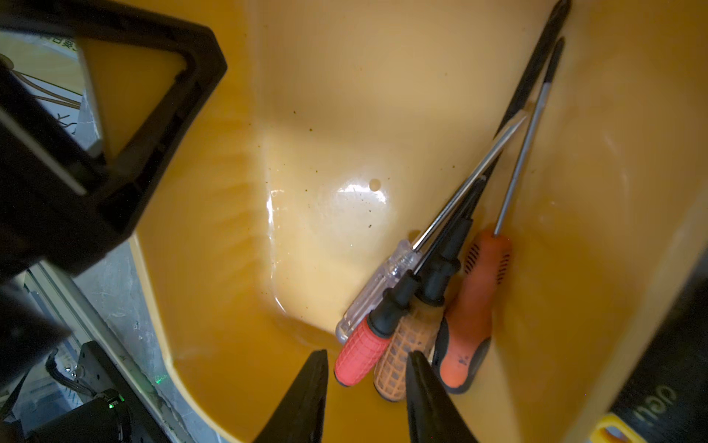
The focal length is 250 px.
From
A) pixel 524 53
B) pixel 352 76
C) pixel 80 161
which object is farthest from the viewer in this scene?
pixel 352 76

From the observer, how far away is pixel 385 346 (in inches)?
5.03

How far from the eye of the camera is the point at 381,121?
0.126 meters

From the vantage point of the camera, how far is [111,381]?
291 millimetres

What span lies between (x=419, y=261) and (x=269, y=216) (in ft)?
0.316

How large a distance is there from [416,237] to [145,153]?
0.122 m

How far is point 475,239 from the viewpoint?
4.89 inches

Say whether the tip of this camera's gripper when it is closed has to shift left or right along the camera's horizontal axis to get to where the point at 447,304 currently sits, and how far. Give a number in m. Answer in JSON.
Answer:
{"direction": "right", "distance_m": 0.048}

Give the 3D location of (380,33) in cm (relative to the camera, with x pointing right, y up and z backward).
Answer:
(1.0, 8.1, -11.4)

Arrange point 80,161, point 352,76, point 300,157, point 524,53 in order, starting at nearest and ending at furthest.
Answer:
1. point 80,161
2. point 524,53
3. point 352,76
4. point 300,157

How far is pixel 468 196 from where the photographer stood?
0.384 ft

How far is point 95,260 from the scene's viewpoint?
0.079 metres

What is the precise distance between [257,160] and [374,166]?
0.070 metres

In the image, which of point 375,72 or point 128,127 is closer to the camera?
point 128,127

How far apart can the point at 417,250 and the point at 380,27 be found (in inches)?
4.00

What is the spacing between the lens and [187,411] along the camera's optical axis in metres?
0.262

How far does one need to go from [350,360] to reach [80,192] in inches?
4.89

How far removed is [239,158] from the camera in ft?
0.463

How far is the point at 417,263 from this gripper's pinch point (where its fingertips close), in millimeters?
56

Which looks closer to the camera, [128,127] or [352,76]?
[128,127]

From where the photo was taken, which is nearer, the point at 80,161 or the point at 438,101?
the point at 80,161

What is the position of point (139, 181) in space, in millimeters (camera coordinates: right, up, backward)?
(-79, 14, -89)

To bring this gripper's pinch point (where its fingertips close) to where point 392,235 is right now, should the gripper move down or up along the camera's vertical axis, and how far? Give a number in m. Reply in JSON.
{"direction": "up", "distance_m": 0.044}

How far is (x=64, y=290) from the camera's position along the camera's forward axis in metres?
0.328

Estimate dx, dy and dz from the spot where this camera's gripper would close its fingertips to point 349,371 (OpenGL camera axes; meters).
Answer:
(-0.005, -0.024, -0.037)

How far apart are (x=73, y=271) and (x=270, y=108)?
0.345ft

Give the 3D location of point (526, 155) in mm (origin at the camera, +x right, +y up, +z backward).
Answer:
(73, 27, -108)
